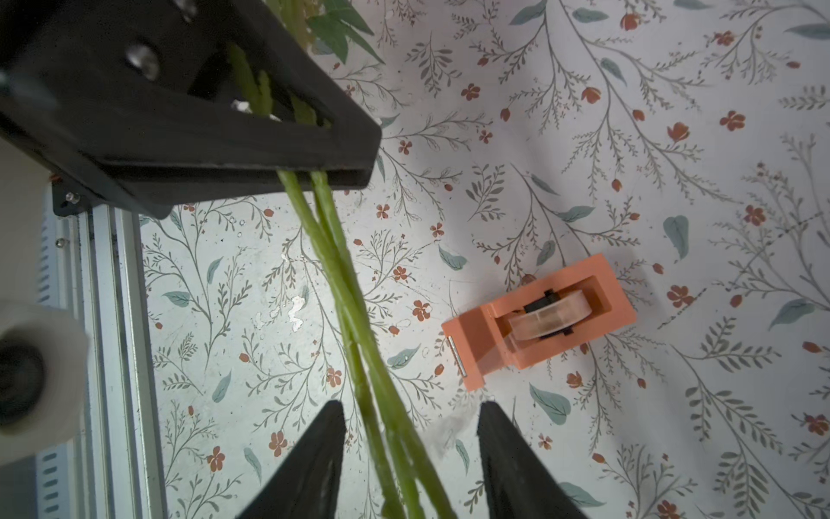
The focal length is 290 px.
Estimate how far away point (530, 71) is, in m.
0.274
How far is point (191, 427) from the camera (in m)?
0.277
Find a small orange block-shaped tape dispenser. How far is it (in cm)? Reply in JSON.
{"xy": [539, 323], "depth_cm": 17.8}
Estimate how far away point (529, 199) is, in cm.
25.5
